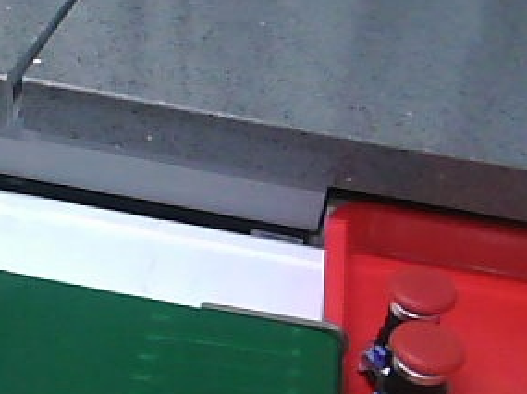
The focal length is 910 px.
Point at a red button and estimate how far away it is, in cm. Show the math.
Pixel: (426, 291)
Edges: (389, 291), (455, 291)
Size in the image = 455 - 389 = 66 px
True size ≈ 3.6 cm
Distance = focal length * true size / size in the image = 910 * 3.6 / 66 = 49.6 cm
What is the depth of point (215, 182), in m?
0.643
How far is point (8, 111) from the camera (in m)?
0.622
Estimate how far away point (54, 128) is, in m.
0.626
